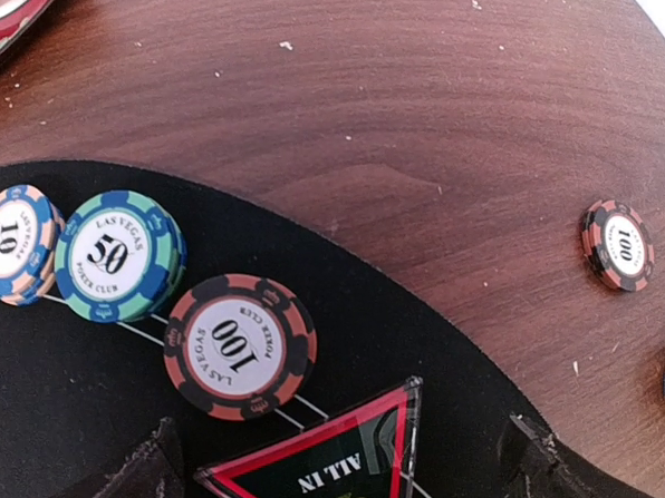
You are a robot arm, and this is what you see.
Question: What distance separates the spot at (412, 145) from the camera?
(a) 135 millimetres
(b) 250 millimetres
Answer: a

Question: Do you think the spot at (435, 177) or the spot at (375, 381) is closer to the camera?
(a) the spot at (375, 381)
(b) the spot at (435, 177)
Answer: a

Question: Estimate how far from the lens the spot at (412, 121) is.
(a) 35 millimetres
(b) 17 millimetres
(c) 138 millimetres
(d) 69 millimetres
Answer: c

